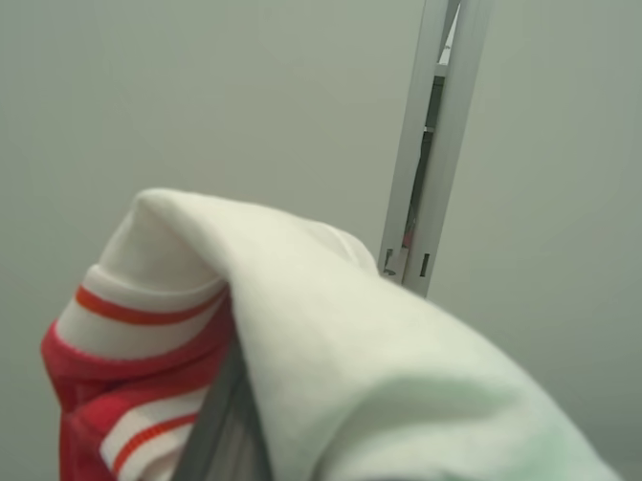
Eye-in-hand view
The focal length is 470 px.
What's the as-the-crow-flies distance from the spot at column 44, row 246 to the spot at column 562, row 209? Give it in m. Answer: Looks like 0.716 meters.
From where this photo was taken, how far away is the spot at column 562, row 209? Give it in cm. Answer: About 70.6 centimeters from the camera.
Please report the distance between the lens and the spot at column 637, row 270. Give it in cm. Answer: 76.0 centimeters, roughly.
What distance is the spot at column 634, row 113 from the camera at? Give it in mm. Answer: Close to 687 millimeters.
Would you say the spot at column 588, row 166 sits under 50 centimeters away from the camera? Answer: no
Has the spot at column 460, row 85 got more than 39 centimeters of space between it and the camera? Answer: yes
